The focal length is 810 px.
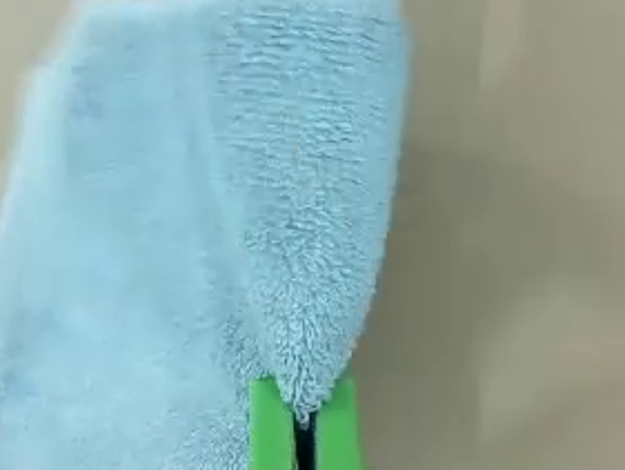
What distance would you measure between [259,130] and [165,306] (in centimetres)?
4.1

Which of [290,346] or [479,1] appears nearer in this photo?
[290,346]

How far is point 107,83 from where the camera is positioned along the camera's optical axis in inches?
6.11

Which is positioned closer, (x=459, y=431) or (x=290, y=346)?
(x=290, y=346)

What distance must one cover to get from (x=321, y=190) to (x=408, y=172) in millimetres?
118

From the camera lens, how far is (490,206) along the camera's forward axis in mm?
251

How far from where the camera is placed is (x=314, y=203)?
143mm

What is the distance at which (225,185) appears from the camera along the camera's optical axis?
147mm

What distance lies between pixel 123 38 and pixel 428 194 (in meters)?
0.129

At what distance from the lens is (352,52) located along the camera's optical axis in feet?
0.458

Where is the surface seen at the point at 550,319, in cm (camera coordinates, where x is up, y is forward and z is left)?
(-2.7, 24.9, -7.6)

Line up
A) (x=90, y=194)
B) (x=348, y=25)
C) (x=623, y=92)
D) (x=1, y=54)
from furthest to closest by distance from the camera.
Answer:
(x=1, y=54) → (x=623, y=92) → (x=90, y=194) → (x=348, y=25)

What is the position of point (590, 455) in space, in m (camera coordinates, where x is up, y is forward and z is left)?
(-0.072, 0.248, -0.091)

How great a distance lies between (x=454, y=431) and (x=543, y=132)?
10.0 cm

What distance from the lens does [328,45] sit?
14.0 centimetres

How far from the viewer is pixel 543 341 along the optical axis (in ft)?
0.819

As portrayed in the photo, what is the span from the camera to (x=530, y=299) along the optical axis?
250mm

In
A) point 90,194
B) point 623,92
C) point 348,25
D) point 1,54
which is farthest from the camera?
point 1,54

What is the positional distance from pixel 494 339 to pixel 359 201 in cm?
12.6

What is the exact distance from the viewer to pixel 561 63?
0.804ft

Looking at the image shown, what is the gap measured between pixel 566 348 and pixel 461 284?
0.131 feet

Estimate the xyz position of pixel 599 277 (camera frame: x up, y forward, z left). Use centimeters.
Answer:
(-1.4, 24.5, -9.1)
